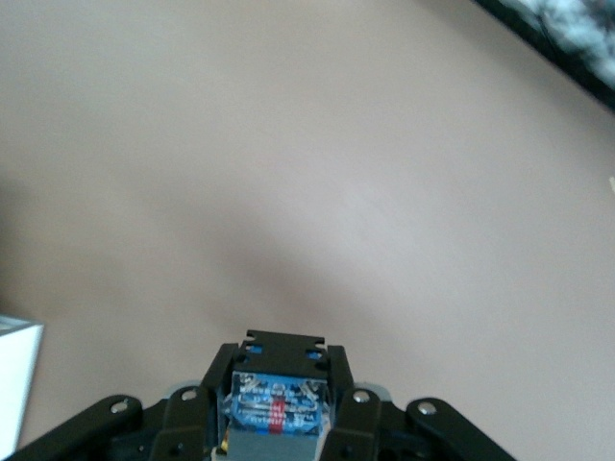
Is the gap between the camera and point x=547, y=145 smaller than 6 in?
no
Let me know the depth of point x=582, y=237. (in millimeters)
395 mm
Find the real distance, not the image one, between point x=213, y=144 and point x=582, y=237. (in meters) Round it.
0.42 m
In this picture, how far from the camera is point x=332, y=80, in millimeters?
411 mm
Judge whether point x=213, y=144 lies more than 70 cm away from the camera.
no
